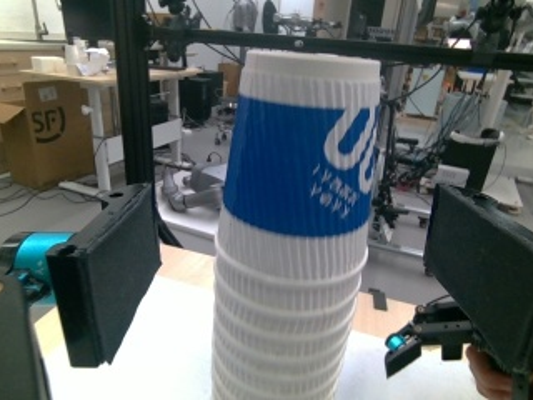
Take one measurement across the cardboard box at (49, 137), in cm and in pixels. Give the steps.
Actual span ≈ 61.6 cm
Edges: (23, 88), (72, 179)
Apparent span = √((72 - 23)² + (179 - 88)²) = 103 px
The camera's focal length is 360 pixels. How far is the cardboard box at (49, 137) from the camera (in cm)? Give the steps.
Distance = focal length · actual span / apparent span = 360 · 61.6 / 103 = 215.3 cm
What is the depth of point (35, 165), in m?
2.173
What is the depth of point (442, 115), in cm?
293.3
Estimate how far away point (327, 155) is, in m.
0.139
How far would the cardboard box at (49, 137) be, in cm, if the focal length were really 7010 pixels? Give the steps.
Distance = focal length · actual span / apparent span = 7010 · 61.6 / 103 = 4192.4 cm
